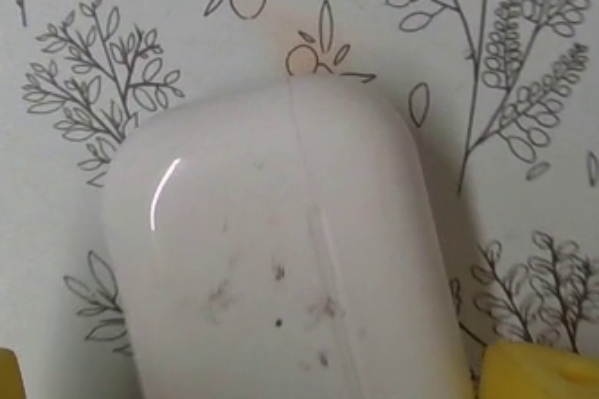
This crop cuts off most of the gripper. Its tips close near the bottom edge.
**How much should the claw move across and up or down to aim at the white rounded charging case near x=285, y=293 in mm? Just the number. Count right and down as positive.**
(+4, -12)

